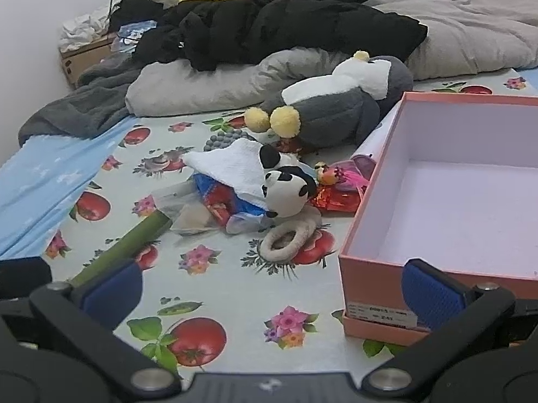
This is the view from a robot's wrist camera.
Q: Need depth of the box at <522, 194> from the camera. (Unit: cm) A rough figure will do.
A: Around 50 cm.
Q: Give your best guess for how wide the grey penguin plush at <340, 107> is. (Unit: cm) A rough figure will do.
A: Around 13 cm.
Q: Now find how far the grey penguin plush at <340, 107> is from the box at <522, 194>. (Unit: cm) A rough figure will do.
A: Around 32 cm.
Q: Give the depth of the black jacket at <313, 9> relative to the camera. (Unit: cm) A rough figure will do.
A: Around 85 cm.
